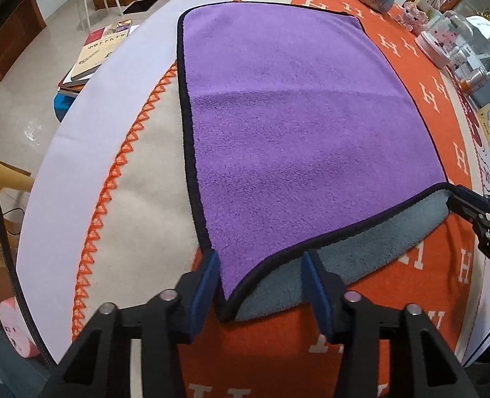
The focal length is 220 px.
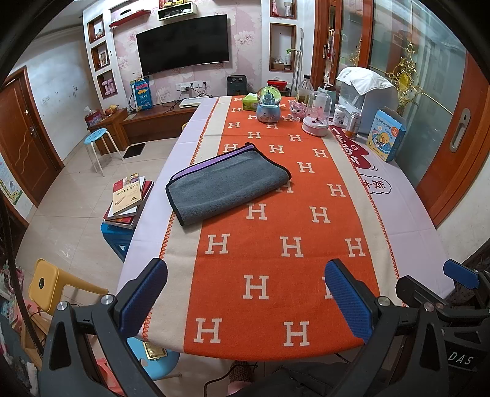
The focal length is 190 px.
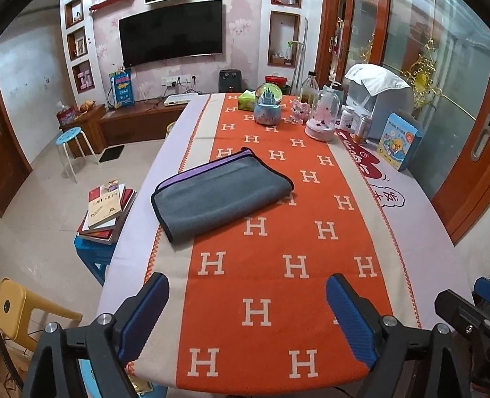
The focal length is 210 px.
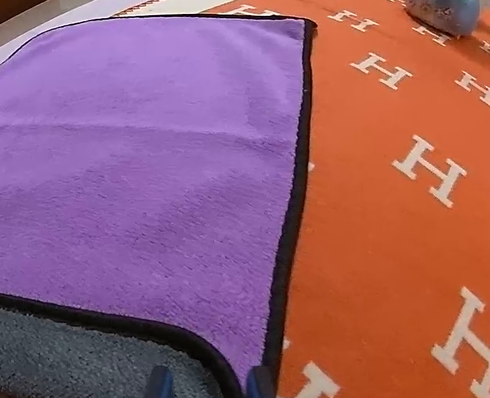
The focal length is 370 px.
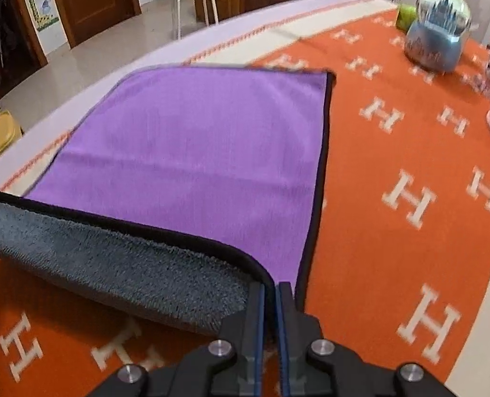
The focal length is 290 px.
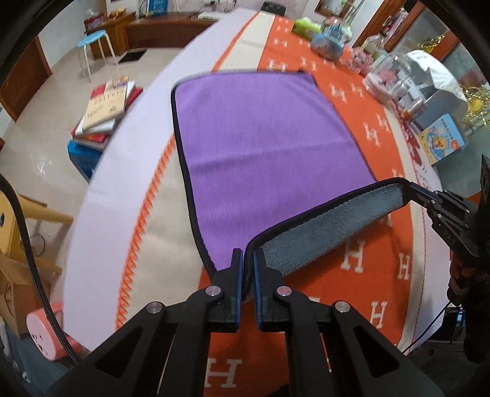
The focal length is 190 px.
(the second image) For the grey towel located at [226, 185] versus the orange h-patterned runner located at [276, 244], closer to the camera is the orange h-patterned runner.
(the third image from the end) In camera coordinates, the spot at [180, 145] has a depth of 20.9 centimetres.
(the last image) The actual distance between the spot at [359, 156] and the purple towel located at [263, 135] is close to 17.8 centimetres.
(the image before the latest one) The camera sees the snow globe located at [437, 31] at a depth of 33.0 centimetres.
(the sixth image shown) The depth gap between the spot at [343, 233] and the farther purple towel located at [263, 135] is 7.7 centimetres.
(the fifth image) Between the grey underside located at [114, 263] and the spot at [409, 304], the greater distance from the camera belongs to the spot at [409, 304].
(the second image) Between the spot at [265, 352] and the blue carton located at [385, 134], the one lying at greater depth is the blue carton located at [385, 134].
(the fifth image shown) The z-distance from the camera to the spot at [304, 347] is 7.7 centimetres.
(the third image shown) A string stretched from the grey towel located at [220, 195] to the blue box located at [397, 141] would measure 62.1 centimetres.
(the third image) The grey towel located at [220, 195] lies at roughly 47.2 centimetres from the camera.
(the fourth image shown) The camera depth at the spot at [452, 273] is 17.1 centimetres.
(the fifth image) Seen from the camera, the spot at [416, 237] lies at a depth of 21.2 centimetres.
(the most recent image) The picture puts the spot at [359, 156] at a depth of 27.4 centimetres.
